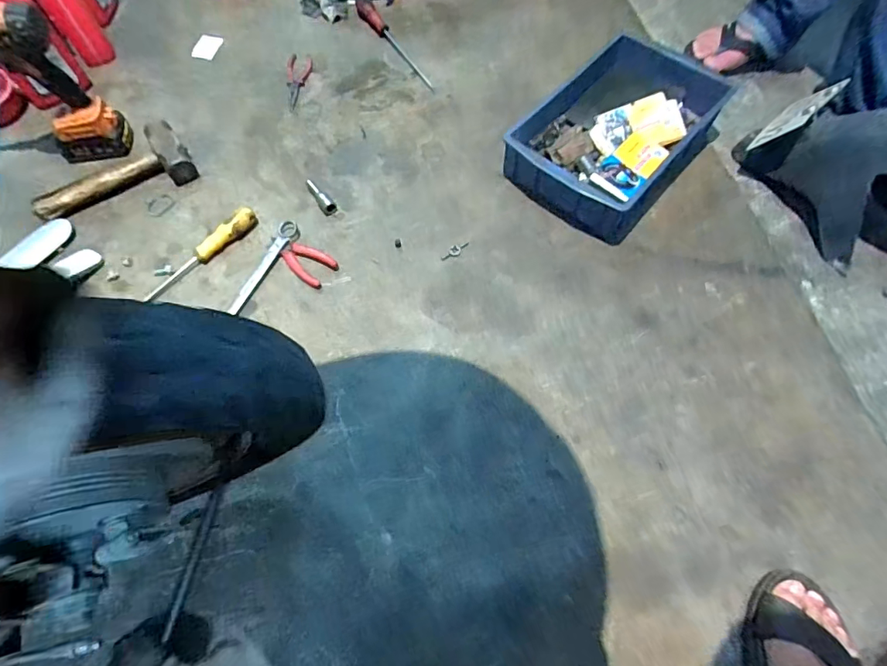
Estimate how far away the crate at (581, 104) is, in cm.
82.5
